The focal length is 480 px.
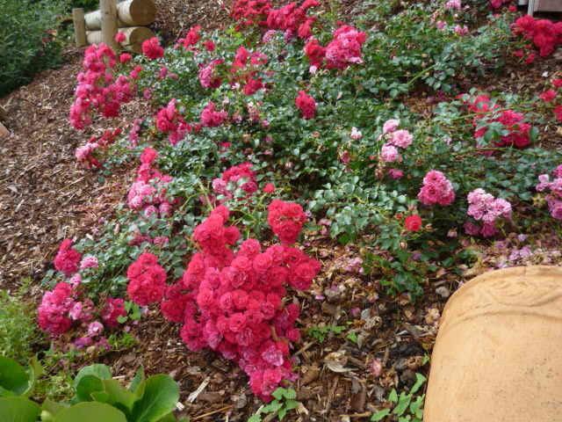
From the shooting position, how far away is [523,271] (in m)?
1.20

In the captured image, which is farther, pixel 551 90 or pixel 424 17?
pixel 424 17

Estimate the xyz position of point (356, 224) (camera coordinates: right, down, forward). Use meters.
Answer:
(0.33, 0.06, 2.11)

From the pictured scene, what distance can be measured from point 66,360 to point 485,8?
13.4 feet

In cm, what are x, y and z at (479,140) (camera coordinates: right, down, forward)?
(102, -36, 247)

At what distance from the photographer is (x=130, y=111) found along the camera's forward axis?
4.60 meters

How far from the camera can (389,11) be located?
4301 millimetres

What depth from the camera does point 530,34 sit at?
3416mm

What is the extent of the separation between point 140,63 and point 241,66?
155 centimetres

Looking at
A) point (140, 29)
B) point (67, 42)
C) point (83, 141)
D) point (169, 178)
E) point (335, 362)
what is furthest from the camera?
point (67, 42)

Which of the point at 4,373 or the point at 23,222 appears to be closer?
the point at 4,373

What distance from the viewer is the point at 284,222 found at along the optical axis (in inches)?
73.0

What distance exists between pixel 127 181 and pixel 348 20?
252cm

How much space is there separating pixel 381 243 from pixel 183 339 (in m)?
0.97

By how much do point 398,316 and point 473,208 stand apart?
1.95 feet

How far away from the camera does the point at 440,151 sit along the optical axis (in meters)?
2.42

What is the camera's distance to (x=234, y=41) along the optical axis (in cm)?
421

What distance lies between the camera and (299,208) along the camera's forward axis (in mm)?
1863

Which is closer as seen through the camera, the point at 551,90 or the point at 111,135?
the point at 551,90

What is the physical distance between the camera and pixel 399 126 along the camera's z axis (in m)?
2.53

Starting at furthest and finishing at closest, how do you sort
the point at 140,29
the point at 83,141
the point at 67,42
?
the point at 67,42 > the point at 140,29 > the point at 83,141

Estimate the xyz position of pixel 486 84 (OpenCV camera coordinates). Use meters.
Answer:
(1.49, -0.91, 3.48)

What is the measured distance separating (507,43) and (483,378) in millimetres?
3095
